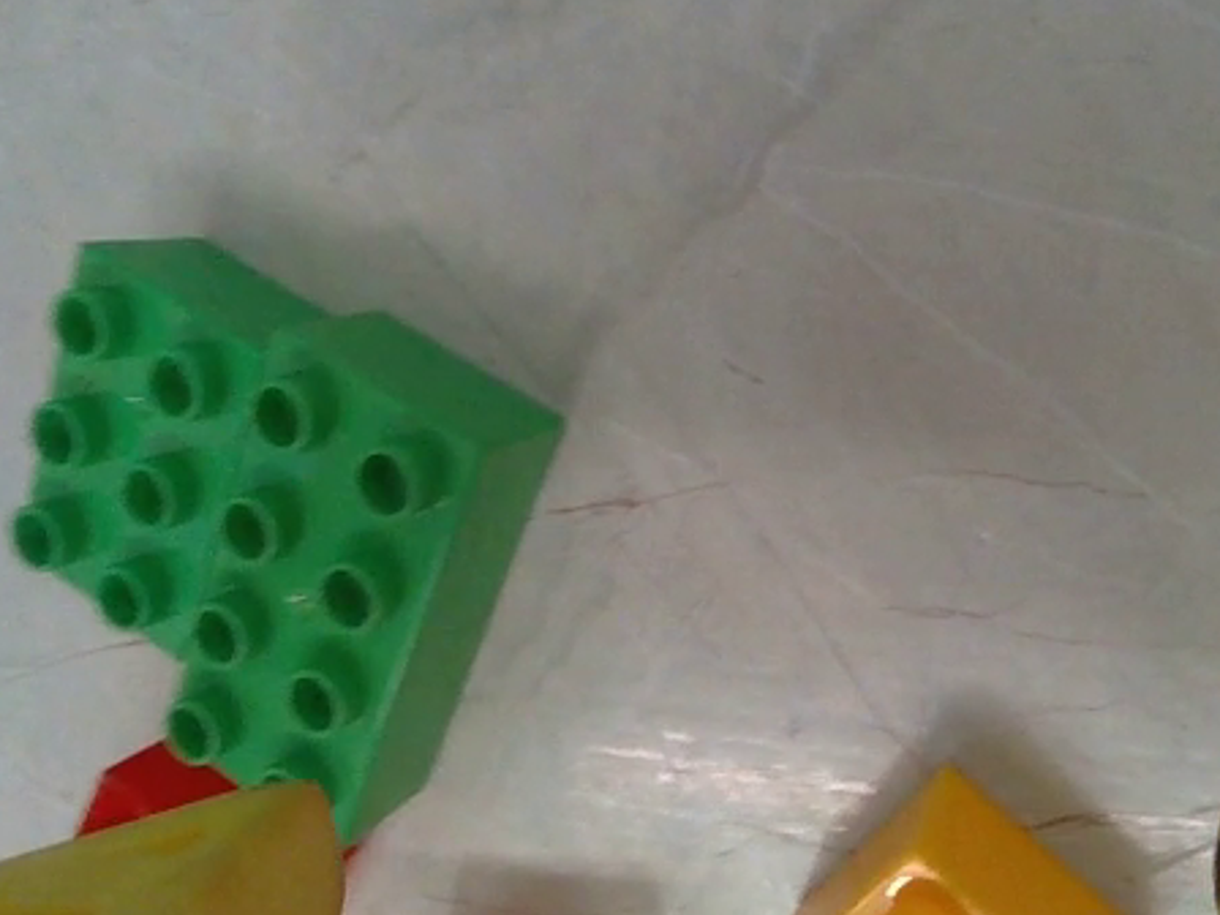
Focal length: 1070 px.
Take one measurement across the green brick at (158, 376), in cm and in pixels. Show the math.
Actual span ≈ 5.1 cm
Edges: (71, 585), (214, 246)
Apparent span = √((214 - 71)² + (585 - 246)²) = 368 px
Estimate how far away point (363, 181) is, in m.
0.141
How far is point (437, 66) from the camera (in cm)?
13.4
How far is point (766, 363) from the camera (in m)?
0.126
